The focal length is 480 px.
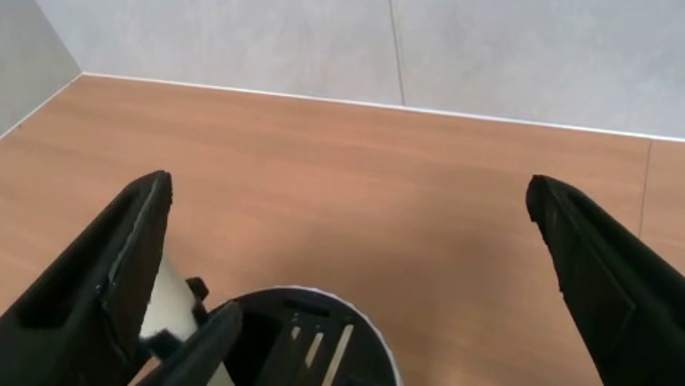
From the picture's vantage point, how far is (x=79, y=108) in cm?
95.5

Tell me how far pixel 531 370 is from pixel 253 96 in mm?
608

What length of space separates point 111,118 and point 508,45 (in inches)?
28.39

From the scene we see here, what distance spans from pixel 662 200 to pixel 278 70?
1.811 ft

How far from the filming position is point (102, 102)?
94.8cm

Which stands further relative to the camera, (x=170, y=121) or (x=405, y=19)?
(x=170, y=121)

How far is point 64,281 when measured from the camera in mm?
81

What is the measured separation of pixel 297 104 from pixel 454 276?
1.341ft

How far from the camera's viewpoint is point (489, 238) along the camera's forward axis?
0.54m

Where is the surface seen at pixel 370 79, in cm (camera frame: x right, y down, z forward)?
(4.0, -16.6, 70.7)

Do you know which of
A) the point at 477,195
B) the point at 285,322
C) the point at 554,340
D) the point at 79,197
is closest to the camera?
the point at 285,322

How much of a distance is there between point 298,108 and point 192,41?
226mm

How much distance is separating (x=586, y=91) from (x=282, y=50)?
422 millimetres

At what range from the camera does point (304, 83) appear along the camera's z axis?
2.531 ft

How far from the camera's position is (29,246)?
70.8cm

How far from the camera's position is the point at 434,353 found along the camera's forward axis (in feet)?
1.51

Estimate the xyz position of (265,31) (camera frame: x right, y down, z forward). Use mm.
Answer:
(-117, -245, 724)

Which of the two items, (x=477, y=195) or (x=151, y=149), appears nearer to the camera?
(x=477, y=195)

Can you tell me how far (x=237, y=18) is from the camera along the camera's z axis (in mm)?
727

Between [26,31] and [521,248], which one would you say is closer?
[521,248]

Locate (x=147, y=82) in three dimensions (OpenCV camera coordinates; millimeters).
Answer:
(-395, -224, 954)

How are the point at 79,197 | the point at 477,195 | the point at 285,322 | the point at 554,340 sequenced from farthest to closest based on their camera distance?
the point at 79,197 → the point at 477,195 → the point at 554,340 → the point at 285,322

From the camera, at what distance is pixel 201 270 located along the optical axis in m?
0.60
